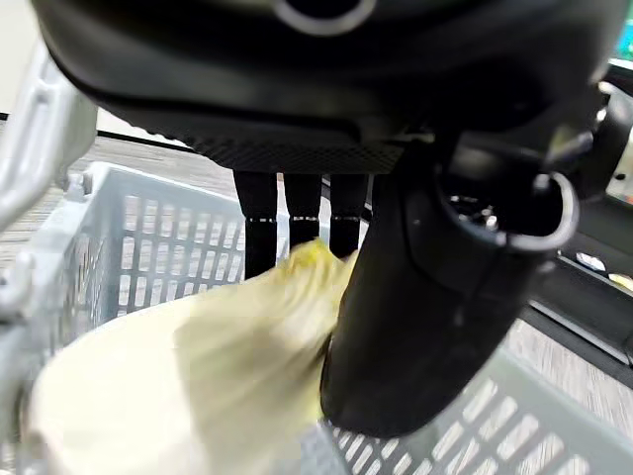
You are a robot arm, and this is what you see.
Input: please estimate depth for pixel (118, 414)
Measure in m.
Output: 0.090 m.
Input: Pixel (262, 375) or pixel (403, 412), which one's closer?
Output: Pixel (403, 412).
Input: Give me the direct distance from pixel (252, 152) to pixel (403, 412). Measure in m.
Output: 0.073 m.
